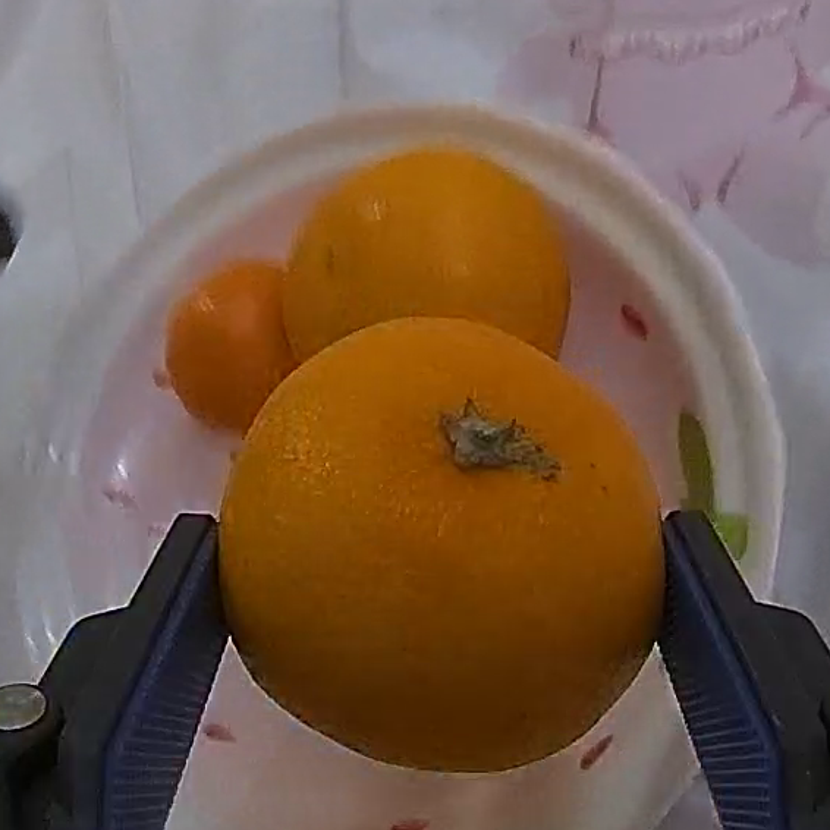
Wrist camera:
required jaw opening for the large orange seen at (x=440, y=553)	0.056 m
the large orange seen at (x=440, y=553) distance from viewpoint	0.096 m
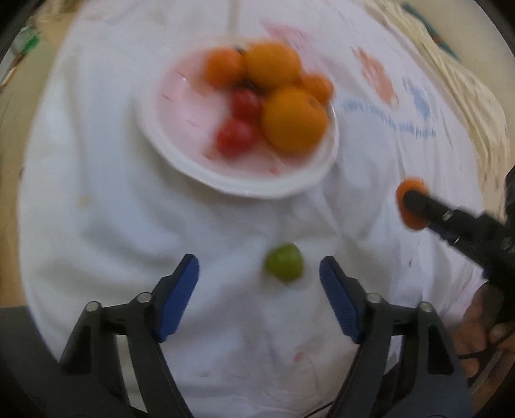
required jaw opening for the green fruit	0.030 m
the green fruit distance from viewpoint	0.147 m
